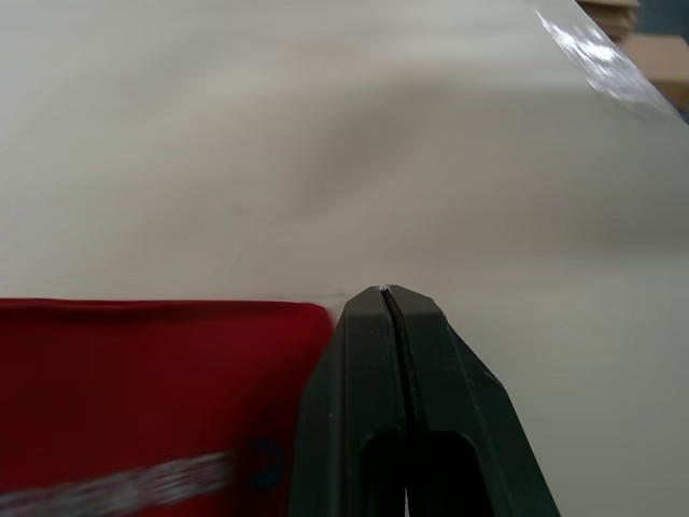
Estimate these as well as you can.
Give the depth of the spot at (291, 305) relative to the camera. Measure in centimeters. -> 10.2 cm
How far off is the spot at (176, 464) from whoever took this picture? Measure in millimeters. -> 77 mm
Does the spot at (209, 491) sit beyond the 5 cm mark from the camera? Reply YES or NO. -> YES
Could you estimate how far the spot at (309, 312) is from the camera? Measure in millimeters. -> 101 mm
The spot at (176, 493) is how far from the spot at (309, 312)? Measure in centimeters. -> 4.5 cm
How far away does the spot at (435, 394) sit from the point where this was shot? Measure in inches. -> 2.3 in
